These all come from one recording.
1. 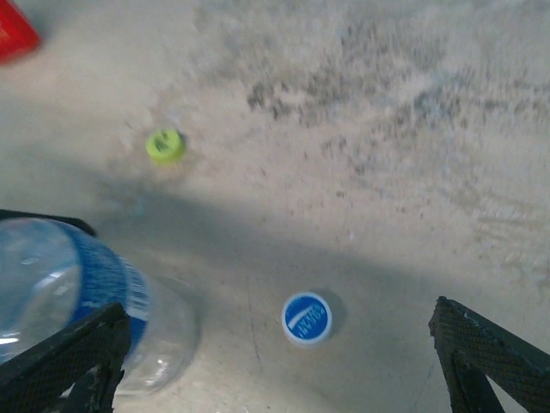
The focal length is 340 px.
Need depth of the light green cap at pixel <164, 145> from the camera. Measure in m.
0.277 meters
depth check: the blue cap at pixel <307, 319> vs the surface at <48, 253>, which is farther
the blue cap at pixel <307, 319>
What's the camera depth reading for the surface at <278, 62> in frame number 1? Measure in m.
0.328 meters
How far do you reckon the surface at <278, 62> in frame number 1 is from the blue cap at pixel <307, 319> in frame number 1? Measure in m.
0.246 meters
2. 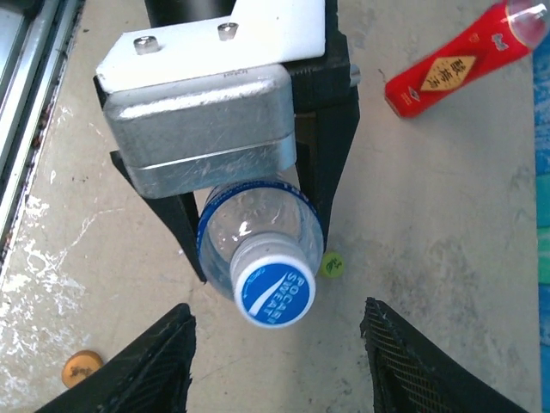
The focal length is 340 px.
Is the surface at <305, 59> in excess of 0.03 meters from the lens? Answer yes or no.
yes
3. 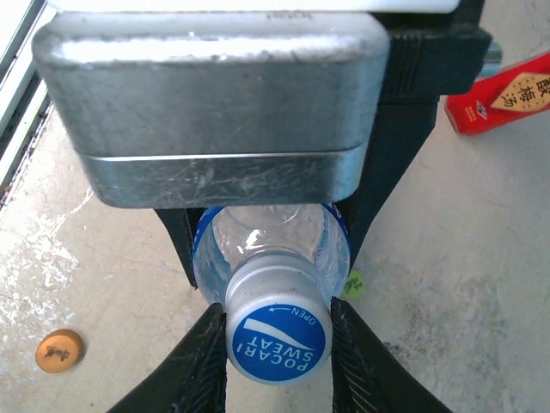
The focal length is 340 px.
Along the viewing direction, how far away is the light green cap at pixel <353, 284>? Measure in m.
0.348 meters
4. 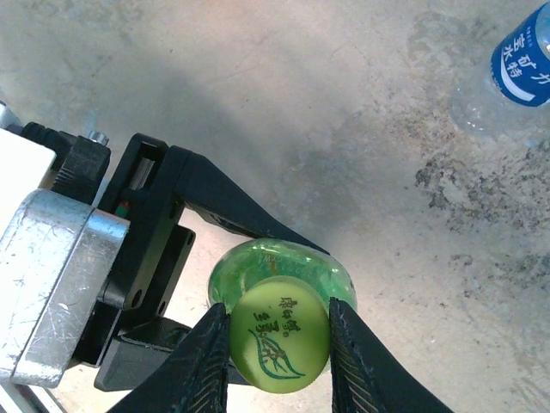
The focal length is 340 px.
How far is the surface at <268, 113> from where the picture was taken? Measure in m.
0.338 meters
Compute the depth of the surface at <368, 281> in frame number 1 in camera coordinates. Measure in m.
0.215 meters
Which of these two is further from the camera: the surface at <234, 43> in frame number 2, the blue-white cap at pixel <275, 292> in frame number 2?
the blue-white cap at pixel <275, 292> in frame number 2
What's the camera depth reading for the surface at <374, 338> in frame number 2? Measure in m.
0.086 meters
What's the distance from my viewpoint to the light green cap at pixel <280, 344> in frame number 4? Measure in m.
0.093 meters
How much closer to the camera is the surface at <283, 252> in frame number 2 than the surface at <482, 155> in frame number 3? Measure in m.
0.316 meters
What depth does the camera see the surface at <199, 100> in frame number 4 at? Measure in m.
0.338 meters
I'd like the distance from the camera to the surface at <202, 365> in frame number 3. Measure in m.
0.063 meters
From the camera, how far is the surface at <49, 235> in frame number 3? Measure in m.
0.268 meters
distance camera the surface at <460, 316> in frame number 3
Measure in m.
0.410 meters
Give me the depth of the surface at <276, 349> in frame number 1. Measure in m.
0.201 meters
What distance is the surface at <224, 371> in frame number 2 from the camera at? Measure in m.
0.338 meters
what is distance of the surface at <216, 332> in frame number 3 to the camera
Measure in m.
0.076 meters
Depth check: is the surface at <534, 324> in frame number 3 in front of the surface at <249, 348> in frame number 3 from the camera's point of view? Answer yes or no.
no
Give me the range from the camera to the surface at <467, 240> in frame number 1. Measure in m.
0.221 meters
